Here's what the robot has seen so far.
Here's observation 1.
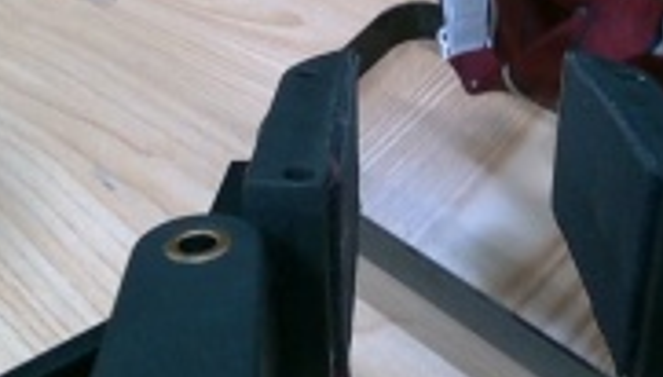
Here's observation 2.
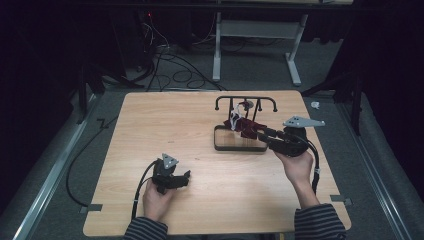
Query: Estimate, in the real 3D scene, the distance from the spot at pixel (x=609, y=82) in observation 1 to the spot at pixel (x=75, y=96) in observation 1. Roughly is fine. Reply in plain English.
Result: It comes to 32 centimeters.
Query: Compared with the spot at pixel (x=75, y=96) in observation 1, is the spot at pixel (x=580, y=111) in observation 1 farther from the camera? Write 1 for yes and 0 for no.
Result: 0
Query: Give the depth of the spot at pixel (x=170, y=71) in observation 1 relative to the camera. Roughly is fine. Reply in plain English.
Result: Estimated at 37 centimeters.
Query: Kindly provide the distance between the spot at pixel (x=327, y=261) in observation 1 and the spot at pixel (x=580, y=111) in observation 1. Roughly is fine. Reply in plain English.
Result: Close to 4 centimeters.
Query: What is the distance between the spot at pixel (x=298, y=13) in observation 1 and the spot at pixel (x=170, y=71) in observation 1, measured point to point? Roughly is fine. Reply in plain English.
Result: Straight line: 7 centimeters.
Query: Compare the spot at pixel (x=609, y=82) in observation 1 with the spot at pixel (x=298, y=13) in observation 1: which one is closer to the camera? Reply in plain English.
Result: The spot at pixel (x=609, y=82) in observation 1, by the look of it.
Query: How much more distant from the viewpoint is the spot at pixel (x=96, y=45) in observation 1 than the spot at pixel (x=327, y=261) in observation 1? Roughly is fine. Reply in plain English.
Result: Roughly 32 centimeters farther from the camera.
